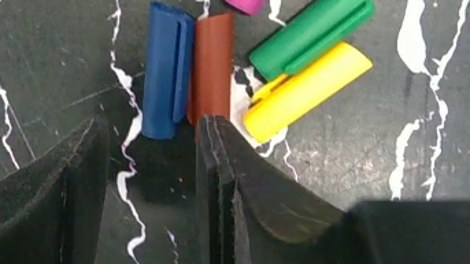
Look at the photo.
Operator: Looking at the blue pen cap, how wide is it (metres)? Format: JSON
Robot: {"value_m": 0.014}
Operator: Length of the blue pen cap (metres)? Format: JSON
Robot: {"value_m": 0.041}
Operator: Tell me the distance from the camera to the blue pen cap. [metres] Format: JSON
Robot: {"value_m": 0.162}
